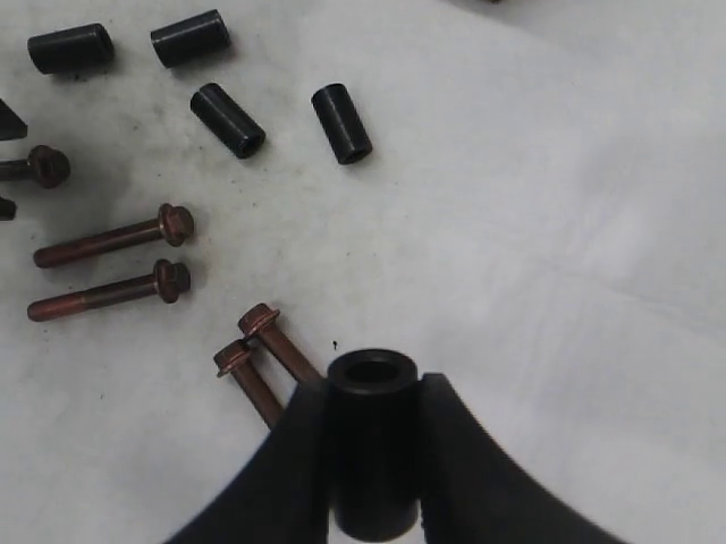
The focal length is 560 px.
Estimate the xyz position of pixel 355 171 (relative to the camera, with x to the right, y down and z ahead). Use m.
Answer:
(-0.004, -0.036, 0.259)

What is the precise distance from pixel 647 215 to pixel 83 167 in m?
0.261

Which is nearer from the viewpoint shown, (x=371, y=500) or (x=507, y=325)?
(x=371, y=500)

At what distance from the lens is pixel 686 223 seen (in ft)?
0.808

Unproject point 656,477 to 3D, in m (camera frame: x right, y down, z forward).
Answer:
(0.122, 0.097, 0.235)

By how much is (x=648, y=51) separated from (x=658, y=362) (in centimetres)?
14.0

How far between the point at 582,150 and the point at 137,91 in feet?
0.693

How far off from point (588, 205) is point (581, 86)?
5.5 cm

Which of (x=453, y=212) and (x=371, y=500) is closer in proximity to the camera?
(x=371, y=500)

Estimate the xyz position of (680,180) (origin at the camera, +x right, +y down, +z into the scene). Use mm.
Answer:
(140, -30, 249)

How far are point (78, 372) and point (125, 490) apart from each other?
5.7 cm

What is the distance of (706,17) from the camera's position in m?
0.256

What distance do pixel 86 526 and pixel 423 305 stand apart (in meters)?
0.180

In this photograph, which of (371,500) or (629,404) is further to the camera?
(629,404)

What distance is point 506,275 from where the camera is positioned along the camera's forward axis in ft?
0.818

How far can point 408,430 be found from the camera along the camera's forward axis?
0.331 feet

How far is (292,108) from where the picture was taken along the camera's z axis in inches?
10.39

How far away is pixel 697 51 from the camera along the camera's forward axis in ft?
0.835

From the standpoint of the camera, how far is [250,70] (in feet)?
0.876

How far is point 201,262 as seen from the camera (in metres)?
0.259

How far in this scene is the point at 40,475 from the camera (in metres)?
0.252
